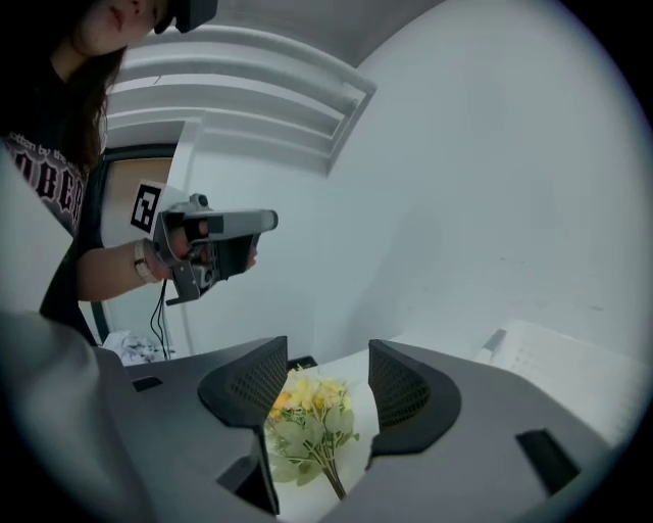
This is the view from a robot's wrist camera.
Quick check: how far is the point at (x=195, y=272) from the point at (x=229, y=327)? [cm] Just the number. 91.6
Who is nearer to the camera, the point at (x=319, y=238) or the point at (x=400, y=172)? point at (x=400, y=172)
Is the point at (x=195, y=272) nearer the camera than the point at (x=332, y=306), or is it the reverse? point at (x=195, y=272)
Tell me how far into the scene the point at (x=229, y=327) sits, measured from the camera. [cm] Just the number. 84.6
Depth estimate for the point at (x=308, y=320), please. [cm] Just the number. 109.3
